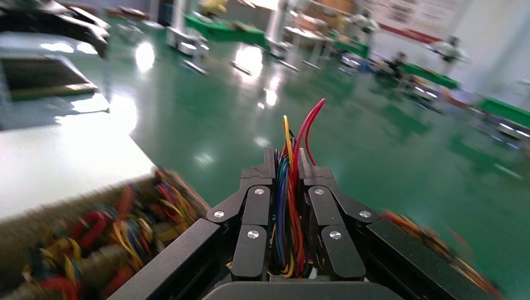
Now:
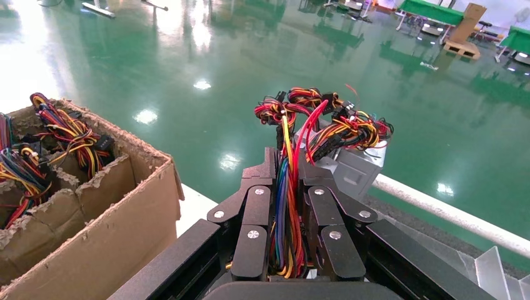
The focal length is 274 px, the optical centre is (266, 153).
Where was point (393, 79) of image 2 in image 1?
[461, 176]
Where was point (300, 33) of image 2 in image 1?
[367, 112]
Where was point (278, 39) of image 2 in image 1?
[343, 113]
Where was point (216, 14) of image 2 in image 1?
[290, 83]
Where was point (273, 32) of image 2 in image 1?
[340, 107]
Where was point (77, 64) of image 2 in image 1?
[165, 109]
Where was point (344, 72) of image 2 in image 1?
[407, 159]
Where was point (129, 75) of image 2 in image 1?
[205, 126]
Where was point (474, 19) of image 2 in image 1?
out of view
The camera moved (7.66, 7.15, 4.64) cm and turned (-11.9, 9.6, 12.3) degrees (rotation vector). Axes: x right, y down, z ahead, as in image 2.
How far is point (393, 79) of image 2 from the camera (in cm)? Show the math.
Same point in image 1: (461, 176)
Lens distortion: small
With the camera's turn undone = (461, 176) rotated by (11.9, -9.6, -12.3) degrees = (396, 85)
Disparity in y = 85 - 79 = 6 px, too small to triangulate
Depth ~ 340.4 cm
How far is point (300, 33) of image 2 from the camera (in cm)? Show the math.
Same point in image 1: (367, 112)
Lens distortion: small
With the camera's turn undone = (367, 112) rotated by (11.9, -9.6, -12.3) degrees = (305, 38)
Disparity in x = 305 - 300 = 5 px, too small to triangulate
Depth ~ 402.9 cm
